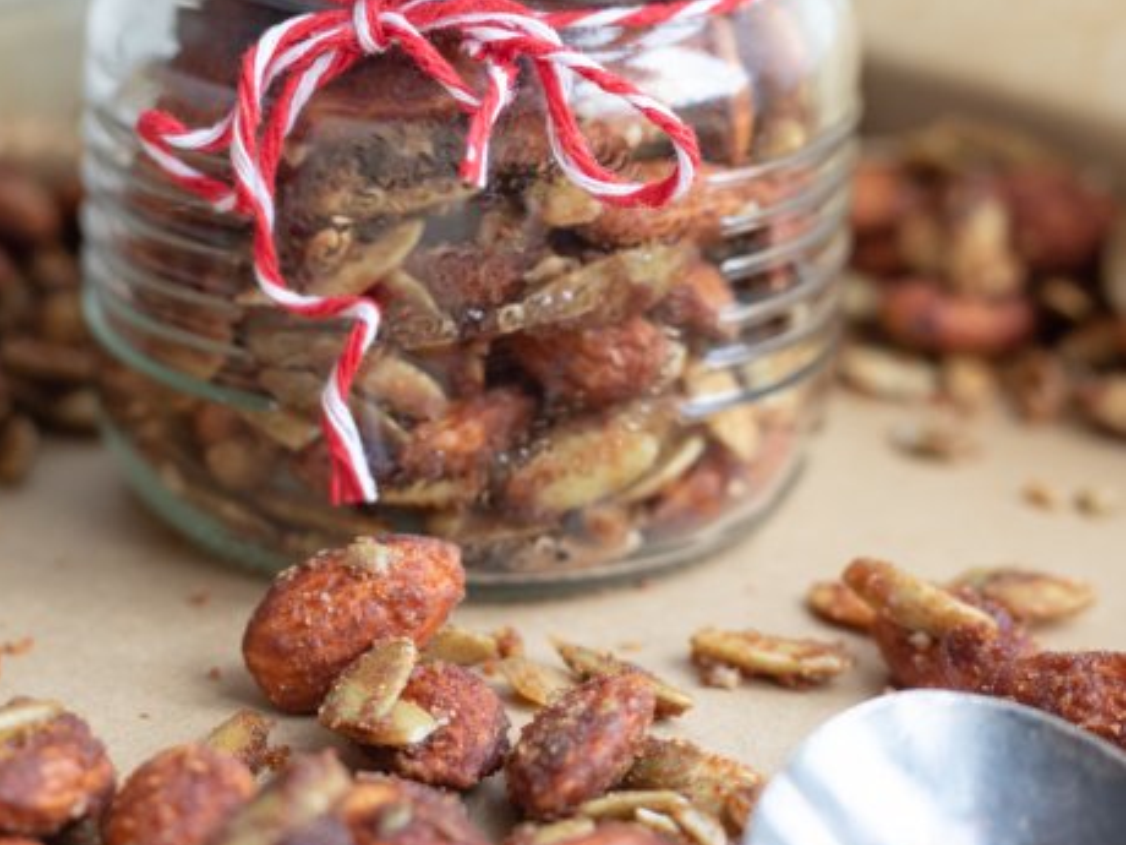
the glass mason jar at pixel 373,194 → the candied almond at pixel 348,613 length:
41 mm
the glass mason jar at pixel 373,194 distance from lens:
324 mm
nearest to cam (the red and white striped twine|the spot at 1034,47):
the red and white striped twine
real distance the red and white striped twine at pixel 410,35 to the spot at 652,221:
34 mm
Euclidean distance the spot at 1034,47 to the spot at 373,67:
129 mm
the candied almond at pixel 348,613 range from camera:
317 mm
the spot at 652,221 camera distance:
329 mm
